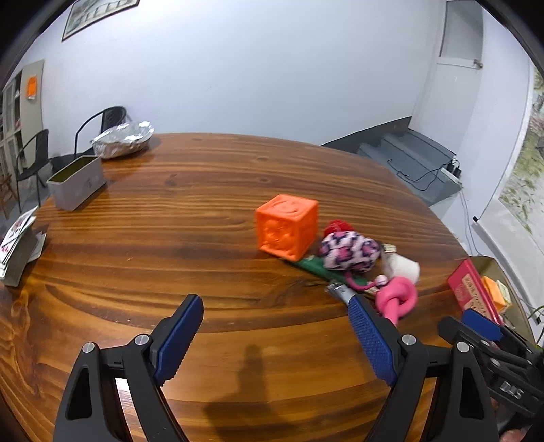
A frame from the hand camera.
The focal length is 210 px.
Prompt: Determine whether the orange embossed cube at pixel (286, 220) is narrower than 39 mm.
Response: no

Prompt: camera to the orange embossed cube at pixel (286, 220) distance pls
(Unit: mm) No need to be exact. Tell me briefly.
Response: It's 209 mm away.

